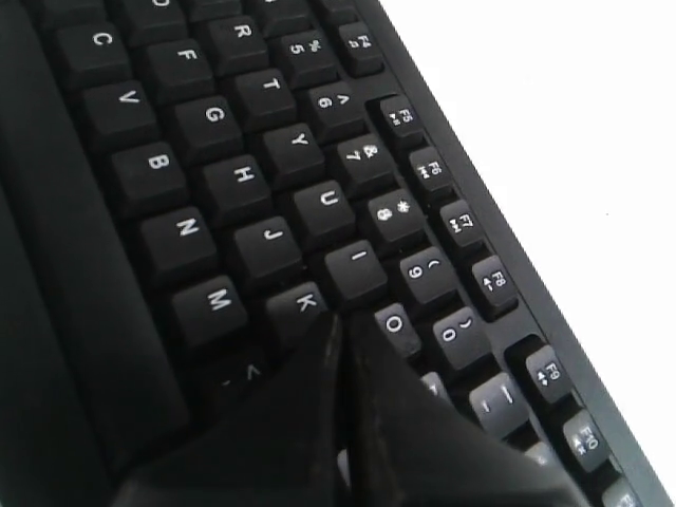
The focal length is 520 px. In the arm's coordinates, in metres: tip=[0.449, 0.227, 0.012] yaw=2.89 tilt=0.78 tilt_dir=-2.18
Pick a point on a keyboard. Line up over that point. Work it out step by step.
Keyboard: at (228, 171)
Spot straight below the gripper: (335, 380)
Error right in the image ≈ -0.030 m
Error up in the image ≈ 0.051 m
Image right, in the arm's axes = (cos(yaw), sin(yaw)) = (cos(2.89), sin(2.89)) = (-0.969, 0.249)
Image up, in the arm's axes = (-sin(yaw), cos(yaw)) = (-0.249, -0.969)
Move = error right × image right + error up × image up = -0.030 × (-0.969, 0.249) + 0.051 × (-0.249, -0.969) = (0.016, -0.057) m
Target = tip + move = (0.449, 0.227) + (0.016, -0.057) = (0.465, 0.170) m
Length of the move = √(0.016² + (-0.057)²) = 0.059 m
Lined up to begin with (within 0.02 m)? 0.059 ≥ 0.02, so no
